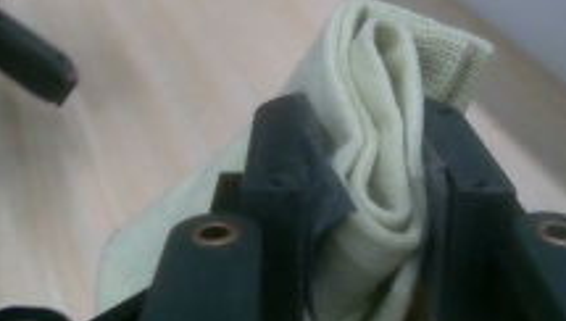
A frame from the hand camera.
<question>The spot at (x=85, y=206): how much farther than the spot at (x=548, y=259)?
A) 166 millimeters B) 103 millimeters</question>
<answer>A) 166 millimeters</answer>
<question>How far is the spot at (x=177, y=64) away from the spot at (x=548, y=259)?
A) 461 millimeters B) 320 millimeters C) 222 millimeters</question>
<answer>C) 222 millimeters</answer>
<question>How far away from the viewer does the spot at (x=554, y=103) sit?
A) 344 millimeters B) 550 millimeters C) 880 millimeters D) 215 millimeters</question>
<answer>D) 215 millimeters</answer>
